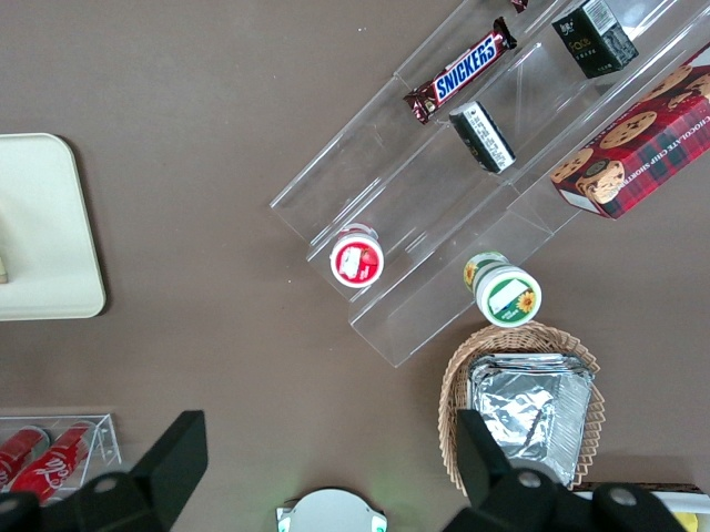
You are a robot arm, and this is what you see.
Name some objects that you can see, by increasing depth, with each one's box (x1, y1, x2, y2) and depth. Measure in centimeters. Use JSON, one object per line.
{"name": "white sunflower-label container", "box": [464, 252, 541, 328], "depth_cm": 38.4}
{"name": "chocolate bar", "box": [449, 102, 516, 174], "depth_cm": 40.6}
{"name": "red and white cup", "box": [331, 223, 384, 288], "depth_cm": 41.6}
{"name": "chocolate bar", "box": [404, 18, 517, 124], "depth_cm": 48.4}
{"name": "clear plastic bin", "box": [271, 0, 567, 245], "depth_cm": 57.0}
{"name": "clear plastic bin", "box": [307, 0, 710, 366], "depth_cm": 59.5}
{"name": "silver foil package", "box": [469, 354, 594, 485], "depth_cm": 60.7}
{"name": "round wicker basket", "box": [438, 321, 605, 494], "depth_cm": 62.9}

